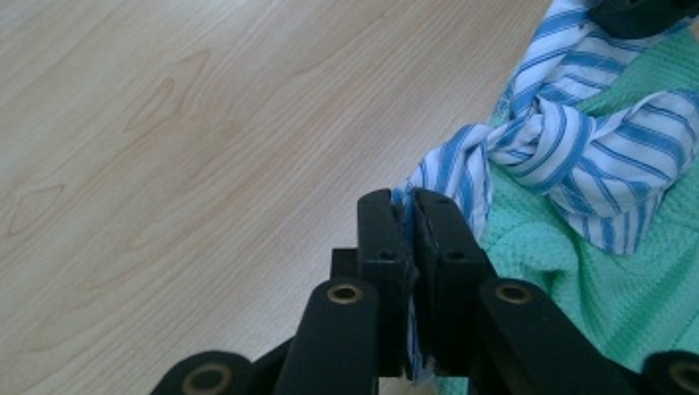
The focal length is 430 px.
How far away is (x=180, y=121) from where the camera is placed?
0.215m

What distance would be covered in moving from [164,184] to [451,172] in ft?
0.505

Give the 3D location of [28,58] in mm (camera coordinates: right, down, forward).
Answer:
(-174, -76, 235)

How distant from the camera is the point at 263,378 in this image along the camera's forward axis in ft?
0.199

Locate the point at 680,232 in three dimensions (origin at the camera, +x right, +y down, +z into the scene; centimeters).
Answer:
(12.1, 1.3, 15.3)

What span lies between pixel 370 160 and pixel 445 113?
0.045 metres

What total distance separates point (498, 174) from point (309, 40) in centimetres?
15.5

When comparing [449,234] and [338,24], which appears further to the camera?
[338,24]

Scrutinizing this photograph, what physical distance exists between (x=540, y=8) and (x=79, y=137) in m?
0.249

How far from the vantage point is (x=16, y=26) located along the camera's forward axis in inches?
9.61

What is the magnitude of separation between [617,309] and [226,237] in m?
0.158

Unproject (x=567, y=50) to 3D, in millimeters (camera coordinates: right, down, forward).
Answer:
(58, -39, 113)

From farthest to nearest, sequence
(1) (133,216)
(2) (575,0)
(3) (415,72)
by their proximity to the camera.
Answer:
(3) (415,72) > (1) (133,216) > (2) (575,0)

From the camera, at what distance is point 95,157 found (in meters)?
0.210

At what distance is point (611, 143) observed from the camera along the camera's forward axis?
10.2cm

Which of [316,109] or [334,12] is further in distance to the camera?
[334,12]

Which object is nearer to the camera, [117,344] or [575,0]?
[575,0]

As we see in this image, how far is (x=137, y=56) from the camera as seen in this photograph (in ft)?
0.762

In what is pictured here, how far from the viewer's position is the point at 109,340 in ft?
0.582

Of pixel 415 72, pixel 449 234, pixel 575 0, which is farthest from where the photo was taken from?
pixel 415 72

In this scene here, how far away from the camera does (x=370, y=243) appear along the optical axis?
82mm

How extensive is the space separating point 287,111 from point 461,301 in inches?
6.37

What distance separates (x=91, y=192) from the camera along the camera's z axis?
20.3 cm
